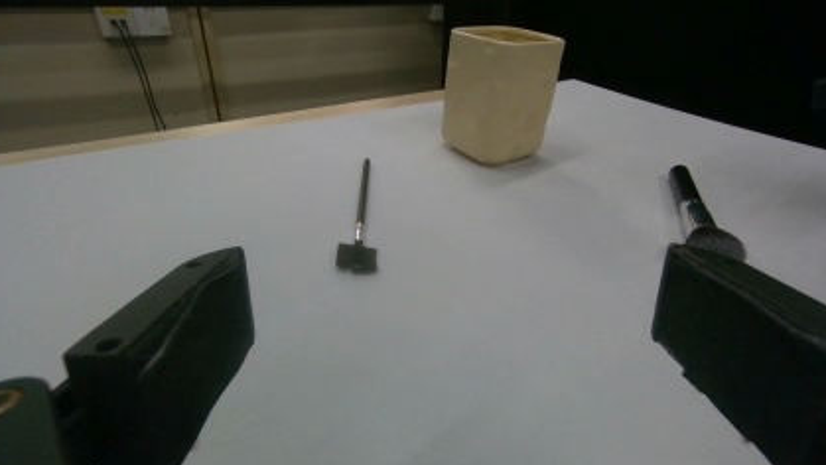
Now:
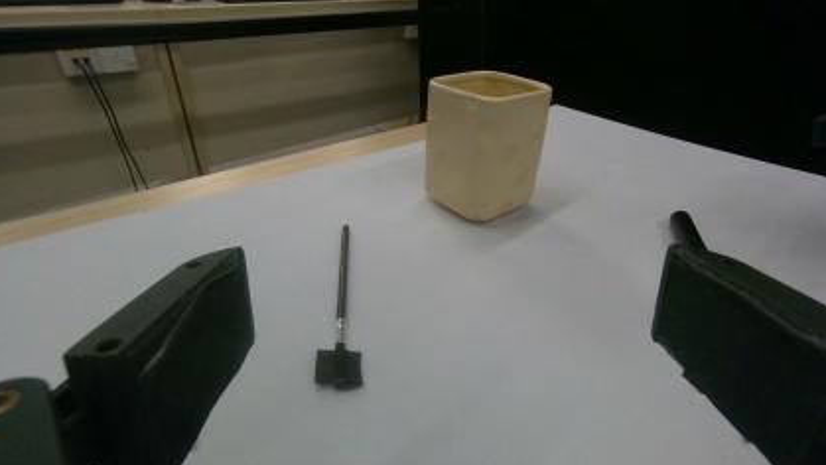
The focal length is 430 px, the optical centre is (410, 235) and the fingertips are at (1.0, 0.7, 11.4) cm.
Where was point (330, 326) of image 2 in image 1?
[350, 227]
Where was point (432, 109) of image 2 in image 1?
[453, 57]
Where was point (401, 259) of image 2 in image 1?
[416, 187]
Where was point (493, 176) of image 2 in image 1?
[505, 119]
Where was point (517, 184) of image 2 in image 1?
[527, 130]
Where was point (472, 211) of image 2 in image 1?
[484, 154]
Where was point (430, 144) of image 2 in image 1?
[449, 92]
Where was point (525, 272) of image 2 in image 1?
[529, 205]
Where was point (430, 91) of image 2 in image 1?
[451, 42]
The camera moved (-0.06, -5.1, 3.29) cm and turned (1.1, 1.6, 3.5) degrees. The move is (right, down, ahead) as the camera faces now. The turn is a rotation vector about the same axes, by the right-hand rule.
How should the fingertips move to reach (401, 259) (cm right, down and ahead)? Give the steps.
Match in image 1: (416, 187)
Lens distortion: small
With the camera's turn undone = (416, 187) rotated by (-1.1, -1.6, -3.5) degrees = (401, 195)
Shift in y = 195 - 259 = -64 px
Pixels from centre = 195 - 235 = -40 px
Depth = (focal length * move down - pixels from centre * move ahead) / shift = (430 * (-5.1) - (-40) * 3.29) / (-64) = (-2193 - (-131.6)) / (-64) = -2061.4 / (-64) = 32.2 cm
Right of the camera = (x - centre x) * depth / focal length = (401 - 410) * 32.2 / 430 = -0.7 cm
Down from the camera = (y - centre y) * depth / focal length = (259 - 235) * 32.2 / 430 = 1.8 cm
From the fingertips = (right, down, depth) - fingertips = (-0.7, 1.8, 32.2) - (1.0, 0.7, 11.4) = (-1.7, 1.1, 20.8) cm
Is that point where the fingertips would close? no
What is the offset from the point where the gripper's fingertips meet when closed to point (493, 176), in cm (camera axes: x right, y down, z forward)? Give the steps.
Match in image 1: (505, 119)
Lens distortion: small
With the camera's turn undone = (505, 119) rotated by (-1.1, -1.6, -3.5) degrees = (485, 123)
Shift in y = 123 - 176 = -53 px
Pixels from centre = 123 - 235 = -112 px
Depth = (focal length * move down - pixels from centre * move ahead) / shift = (430 * (-5.1) - (-112) * 3.29) / (-53) = (-2193 - (-368.48)) / (-53) = -1824.52 / (-53) = 34.4 cm
Right of the camera = (x - centre x) * depth / focal length = (493 - 410) * 34.4 / 430 = 6.6 cm
Down from the camera = (y - centre y) * depth / focal length = (176 - 235) * 34.4 / 430 = -4.7 cm
From the fingertips = (right, down, depth) - fingertips = (6.6, -4.7, 34.4) - (1.0, 0.7, 11.4) = (5.6, -5.4, 23.0) cm
Is that point where the fingertips would close? no
